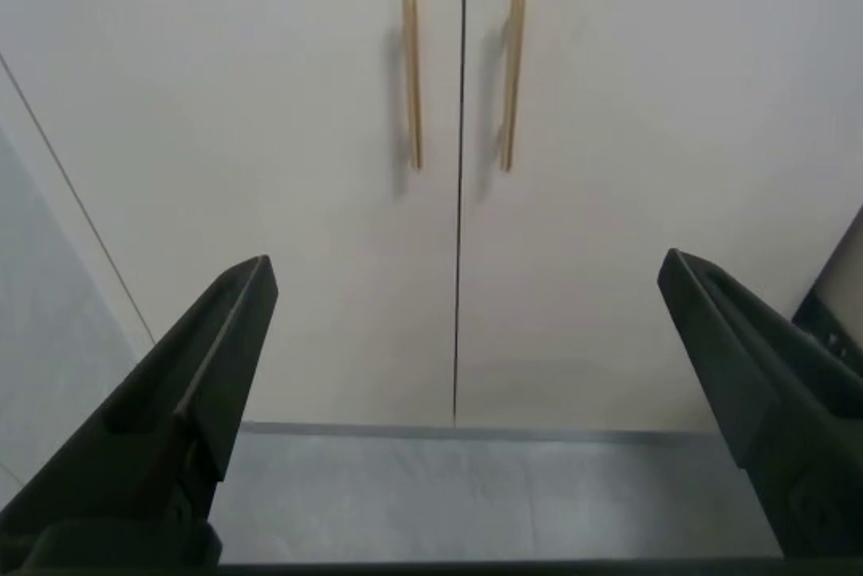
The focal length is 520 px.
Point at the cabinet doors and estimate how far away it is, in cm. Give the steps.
Position in the image: (641, 239)
Opposite edges: (464, 216), (855, 216)
Span in the image = 855 − 464 = 391 px
True span ≈ 39.9 cm
Depth = focal length × true span / span in the image = 520 × 39.9 / 391 = 53.1 cm
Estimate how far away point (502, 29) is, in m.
0.397
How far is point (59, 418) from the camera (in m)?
0.562
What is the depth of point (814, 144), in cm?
46.5
